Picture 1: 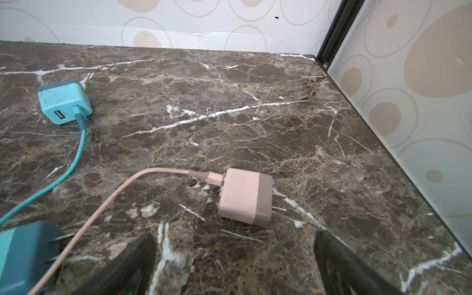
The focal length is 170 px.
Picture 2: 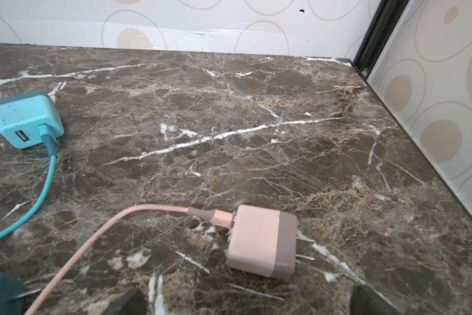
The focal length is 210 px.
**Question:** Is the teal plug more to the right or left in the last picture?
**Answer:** left

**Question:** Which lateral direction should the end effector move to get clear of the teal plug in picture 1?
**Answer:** right

